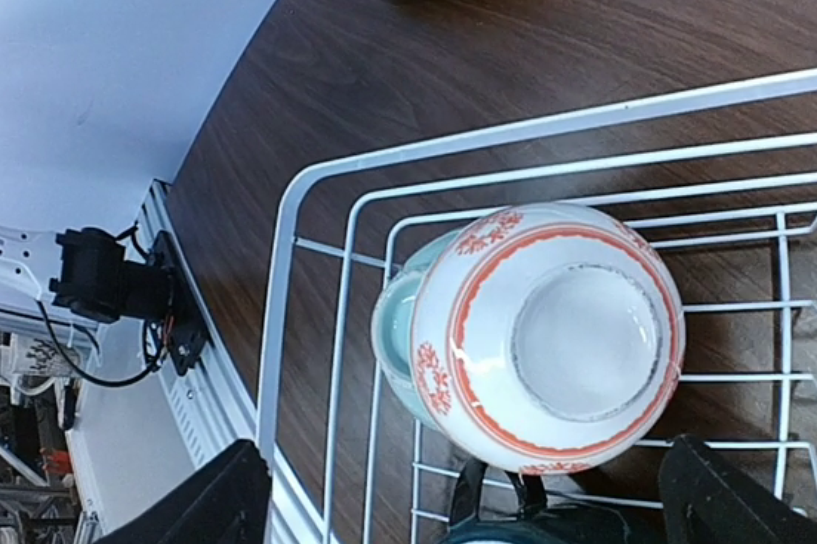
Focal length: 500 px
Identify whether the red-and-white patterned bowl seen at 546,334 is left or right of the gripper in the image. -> right
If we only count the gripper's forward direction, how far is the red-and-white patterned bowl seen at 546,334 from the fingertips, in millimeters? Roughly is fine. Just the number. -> 53
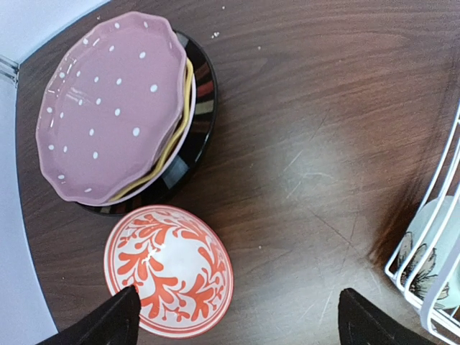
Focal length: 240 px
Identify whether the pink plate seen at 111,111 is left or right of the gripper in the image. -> left
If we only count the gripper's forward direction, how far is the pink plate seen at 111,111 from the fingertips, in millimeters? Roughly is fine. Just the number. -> 144
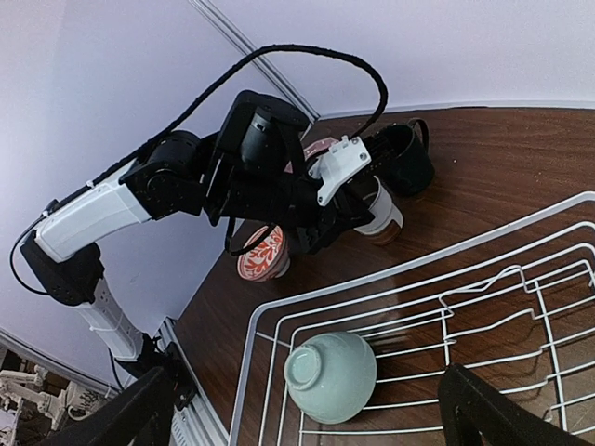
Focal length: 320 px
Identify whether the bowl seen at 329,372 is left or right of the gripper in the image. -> right
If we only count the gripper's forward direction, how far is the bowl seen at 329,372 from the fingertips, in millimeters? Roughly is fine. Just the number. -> 154
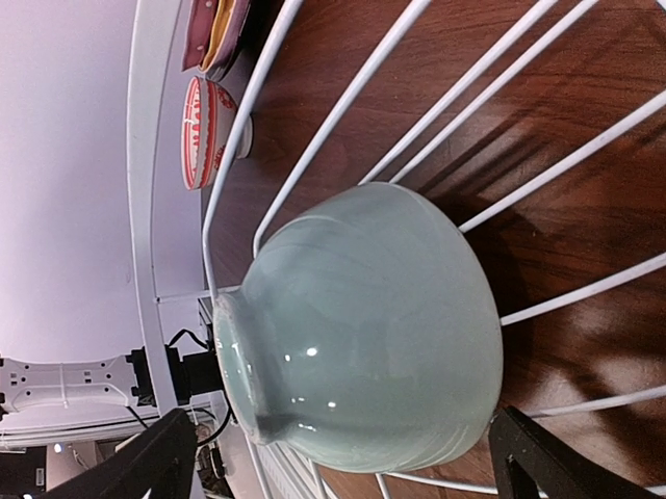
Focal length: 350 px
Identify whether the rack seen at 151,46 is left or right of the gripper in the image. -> left
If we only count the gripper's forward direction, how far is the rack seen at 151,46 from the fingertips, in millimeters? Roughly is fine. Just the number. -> 24
